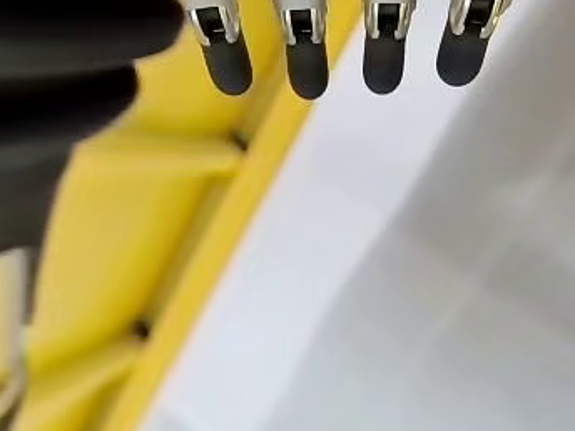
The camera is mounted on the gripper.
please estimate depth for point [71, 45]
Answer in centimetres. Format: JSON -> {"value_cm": 6.5}
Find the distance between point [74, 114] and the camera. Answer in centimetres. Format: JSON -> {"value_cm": 8.1}
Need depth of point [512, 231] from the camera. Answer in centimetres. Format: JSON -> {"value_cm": 62.1}
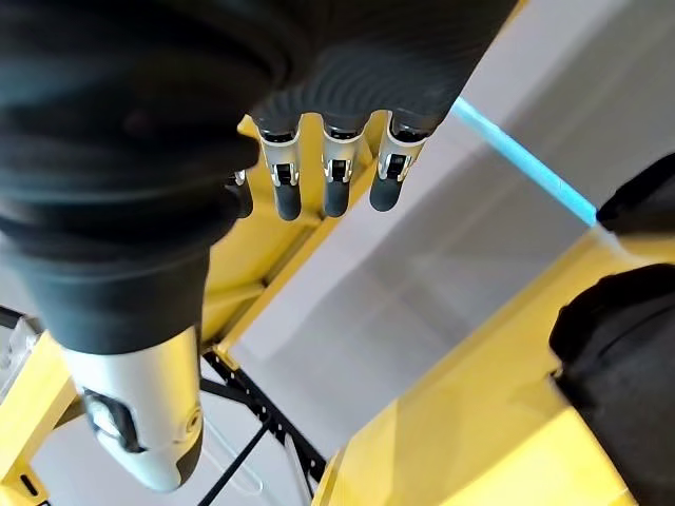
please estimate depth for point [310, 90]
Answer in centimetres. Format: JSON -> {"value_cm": 8.4}
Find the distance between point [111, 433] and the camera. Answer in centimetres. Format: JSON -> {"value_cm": 7.6}
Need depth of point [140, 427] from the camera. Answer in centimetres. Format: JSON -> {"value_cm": 7.7}
